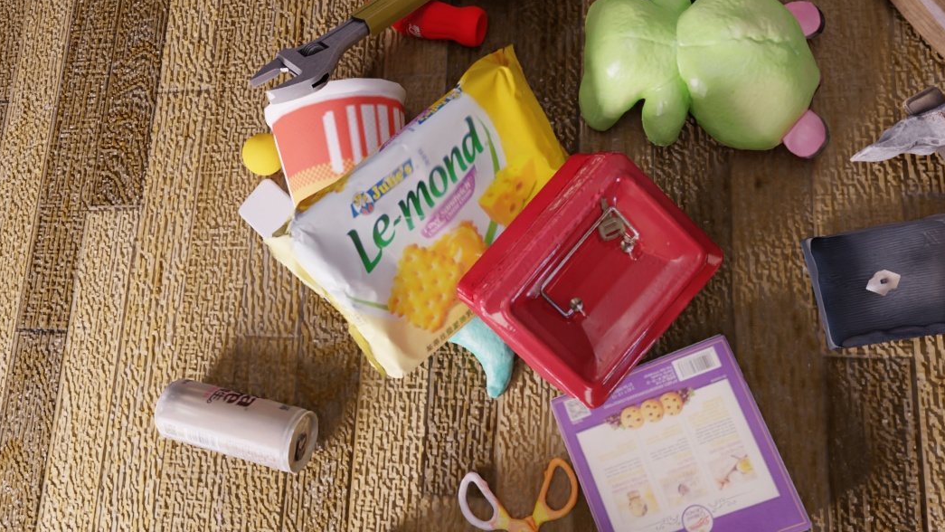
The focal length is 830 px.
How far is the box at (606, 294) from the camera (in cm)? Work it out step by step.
Edges: (662, 190), (515, 353)
Physical size across the line of sight ≈ 16.5 cm
Apparent size = sqrt((662 - 515)^2 + (353 - 190)^2) = 219 px
Depth = focal length * physical size / apparent size = 830 * 16.5 / 219 = 62.5 cm
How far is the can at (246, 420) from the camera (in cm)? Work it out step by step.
Edges: (157, 403), (315, 446)
Physical size across the line of sight ≈ 14.2 cm
Apparent size = sqrt((315 - 157)^2 + (446 - 403)^2) = 164 px
Depth = focal length * physical size / apparent size = 830 * 14.2 / 164 = 71.9 cm
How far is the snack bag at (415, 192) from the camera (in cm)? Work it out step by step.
Edges: (293, 274), (525, 74)
Physical size across the line of sight ≈ 24.1 cm
Apparent size = sqrt((525 - 293)^2 + (274 - 74)^2) = 306 px
Depth = focal length * physical size / apparent size = 830 * 24.1 / 306 = 65.4 cm
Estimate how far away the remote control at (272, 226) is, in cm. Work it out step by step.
Edges: (246, 198), (328, 297)
Physical size across the line of sight ≈ 12.0 cm
Apparent size = sqrt((328 - 246)^2 + (297 - 198)^2) = 129 px
Depth = focal length * physical size / apparent size = 830 * 12.0 / 129 = 77.2 cm
